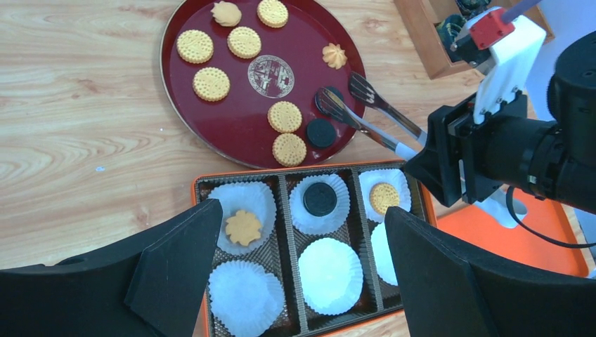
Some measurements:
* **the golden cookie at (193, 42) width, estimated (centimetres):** 4.8
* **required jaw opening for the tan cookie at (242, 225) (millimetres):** 39
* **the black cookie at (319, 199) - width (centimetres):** 4.8
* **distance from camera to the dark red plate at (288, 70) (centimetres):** 46.3
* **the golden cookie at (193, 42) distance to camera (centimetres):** 41.1
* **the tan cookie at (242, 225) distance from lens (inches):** 14.8
